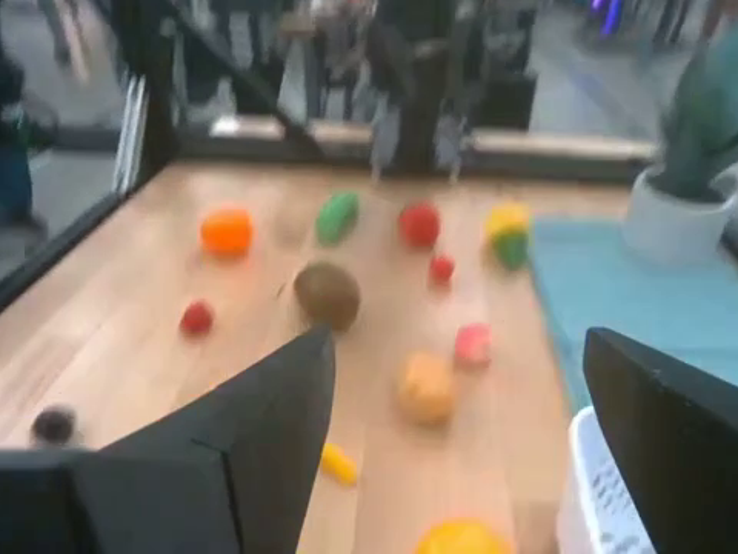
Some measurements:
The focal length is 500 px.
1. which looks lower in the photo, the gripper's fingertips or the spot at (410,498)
The spot at (410,498).
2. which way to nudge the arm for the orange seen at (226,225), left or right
Left.
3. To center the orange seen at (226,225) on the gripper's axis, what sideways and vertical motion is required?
Left by 7.5 in, down by 3.0 in.
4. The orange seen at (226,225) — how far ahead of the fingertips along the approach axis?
15.4 in.
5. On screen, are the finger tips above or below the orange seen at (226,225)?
Below.
